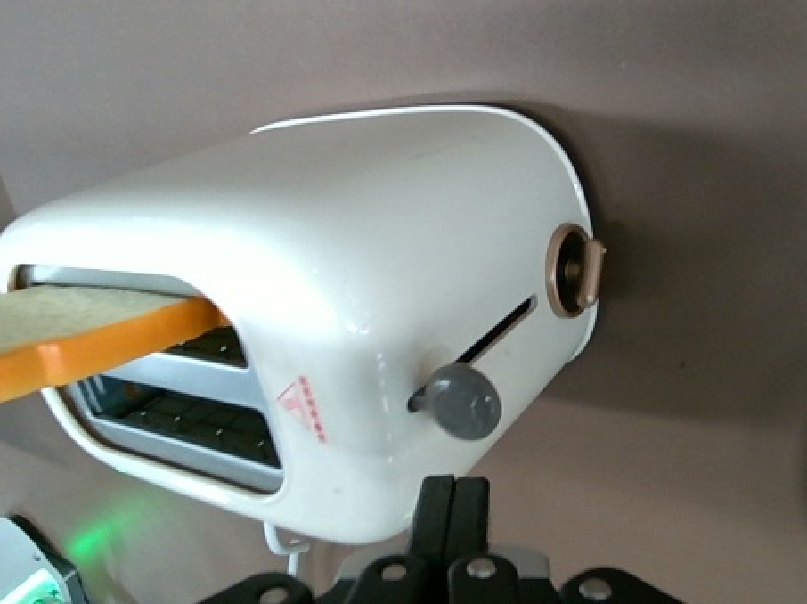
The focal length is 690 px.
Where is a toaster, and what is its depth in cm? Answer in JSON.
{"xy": [396, 262], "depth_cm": 21.1}
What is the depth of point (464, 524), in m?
0.129
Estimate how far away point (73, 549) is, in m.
0.888
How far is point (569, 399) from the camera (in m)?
0.371
